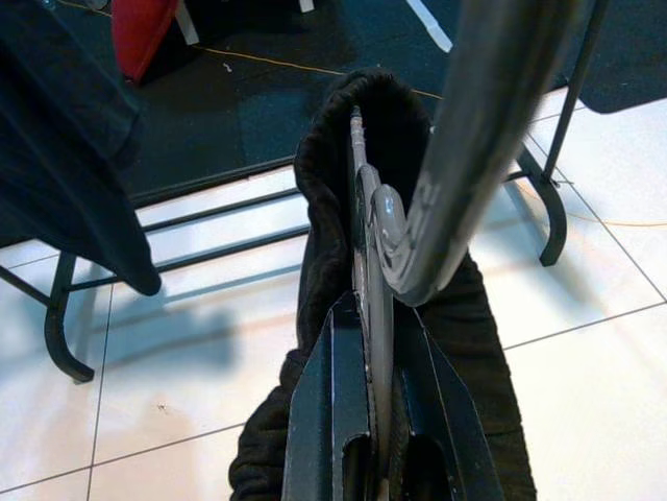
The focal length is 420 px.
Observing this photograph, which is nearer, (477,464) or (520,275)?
(477,464)

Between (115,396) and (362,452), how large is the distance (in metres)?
0.948

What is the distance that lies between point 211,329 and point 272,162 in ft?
1.547

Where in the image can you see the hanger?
[372,262]

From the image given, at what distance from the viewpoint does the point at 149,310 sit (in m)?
0.956

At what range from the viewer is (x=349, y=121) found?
0.125m

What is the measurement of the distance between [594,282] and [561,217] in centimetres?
15.5

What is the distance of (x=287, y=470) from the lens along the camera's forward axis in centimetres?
6.3

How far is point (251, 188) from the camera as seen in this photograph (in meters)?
1.105

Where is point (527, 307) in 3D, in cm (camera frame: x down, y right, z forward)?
(11.8, 37.8, 81.4)

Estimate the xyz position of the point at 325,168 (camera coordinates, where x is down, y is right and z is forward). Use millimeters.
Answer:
(-22, -2, 123)

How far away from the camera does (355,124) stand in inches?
4.67

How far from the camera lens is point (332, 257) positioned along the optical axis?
0.114 metres

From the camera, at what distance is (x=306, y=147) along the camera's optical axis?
0.124 meters

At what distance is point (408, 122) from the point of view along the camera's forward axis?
132mm

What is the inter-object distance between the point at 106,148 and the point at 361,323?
51.9 cm

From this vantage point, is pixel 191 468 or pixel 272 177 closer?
pixel 191 468
